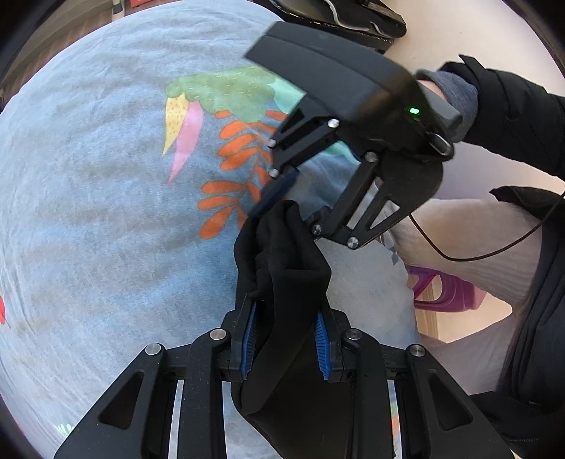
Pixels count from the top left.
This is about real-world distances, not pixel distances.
The Euclidean distance from pixel (220, 72) to pixel (294, 259) measures 212 millimeters.
In this image, the depth of pixel (206, 401) is roughly 47 millimeters.
From the camera's viewpoint, the farther of pixel (138, 218) and pixel (220, 72) is pixel (220, 72).
Pixel (169, 342) has a depth from the camera of 144 millimeters.
Comparing how far pixel (147, 339) and pixel (286, 256) are from the camera, the nearer is pixel (286, 256).
